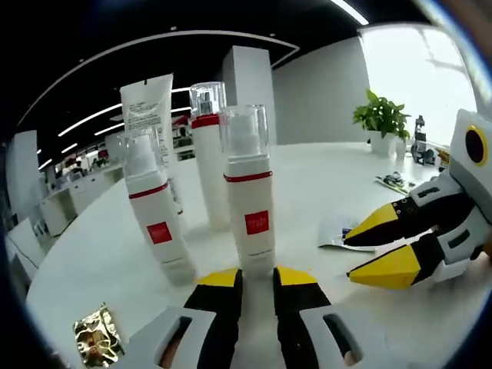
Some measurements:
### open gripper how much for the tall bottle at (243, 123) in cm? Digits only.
2.7

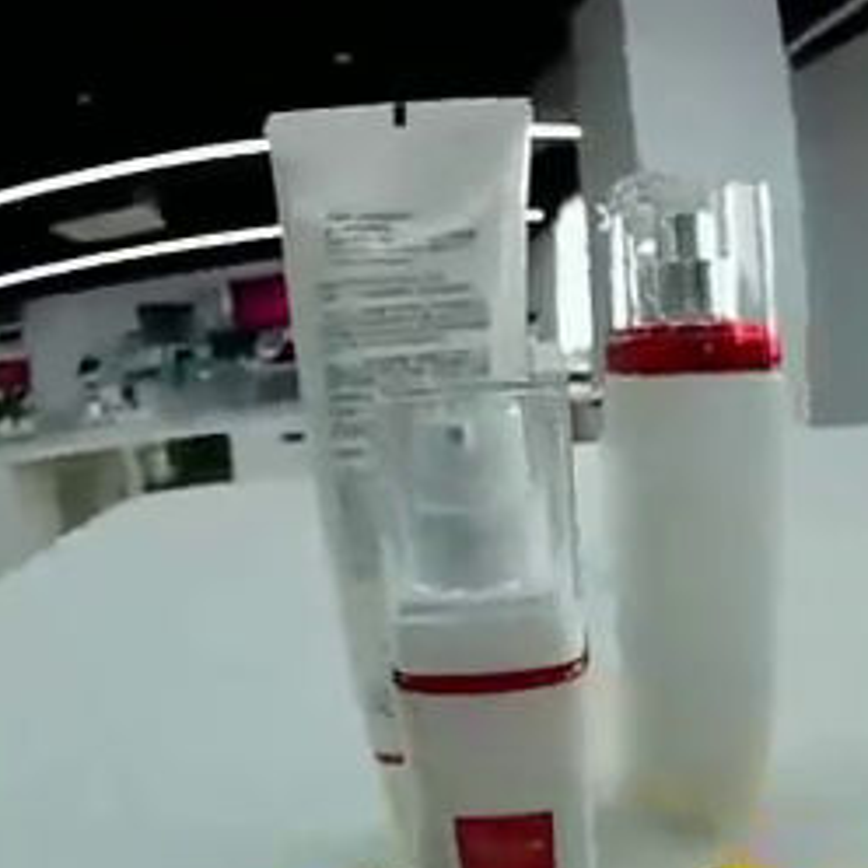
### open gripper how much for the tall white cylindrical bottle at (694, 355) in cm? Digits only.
4.1

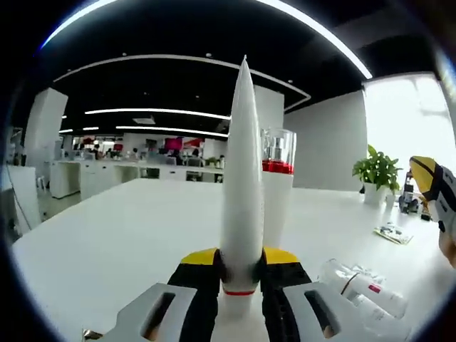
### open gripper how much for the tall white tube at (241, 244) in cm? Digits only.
2.2

